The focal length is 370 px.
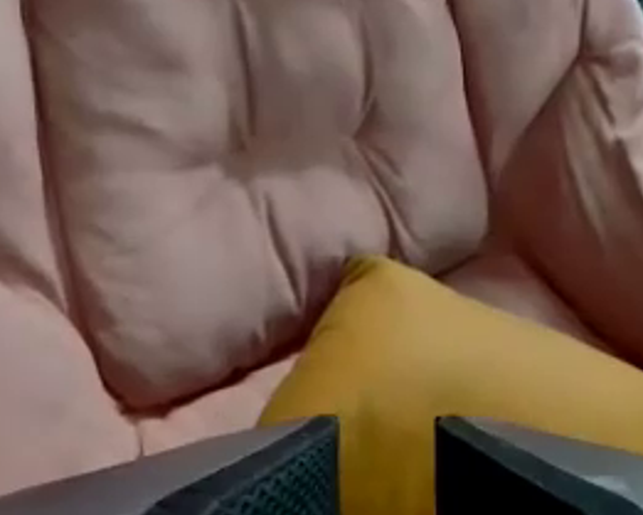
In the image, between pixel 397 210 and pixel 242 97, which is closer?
pixel 242 97

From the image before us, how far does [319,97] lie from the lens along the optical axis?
26.8 centimetres

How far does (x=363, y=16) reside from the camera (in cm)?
26.6

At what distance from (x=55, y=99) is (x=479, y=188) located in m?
0.338

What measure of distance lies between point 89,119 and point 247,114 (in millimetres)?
100

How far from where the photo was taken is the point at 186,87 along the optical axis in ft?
0.706

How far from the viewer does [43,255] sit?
0.591 ft

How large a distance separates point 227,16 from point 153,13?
49 millimetres

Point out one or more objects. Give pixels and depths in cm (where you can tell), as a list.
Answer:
- backrest (230, 80): 23.1 cm
- cushion (523, 400)

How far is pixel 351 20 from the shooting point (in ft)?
0.863

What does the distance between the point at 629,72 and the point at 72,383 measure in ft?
1.519

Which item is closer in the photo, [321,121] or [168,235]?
[168,235]

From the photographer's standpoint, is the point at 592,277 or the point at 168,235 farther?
the point at 592,277

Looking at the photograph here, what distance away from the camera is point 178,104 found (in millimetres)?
215

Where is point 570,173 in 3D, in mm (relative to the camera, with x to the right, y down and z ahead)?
(220, -74, 281)

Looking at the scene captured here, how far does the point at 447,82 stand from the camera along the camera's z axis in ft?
0.999

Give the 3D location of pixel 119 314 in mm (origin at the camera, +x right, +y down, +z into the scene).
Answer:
(-115, 32, 204)

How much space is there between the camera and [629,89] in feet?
0.800
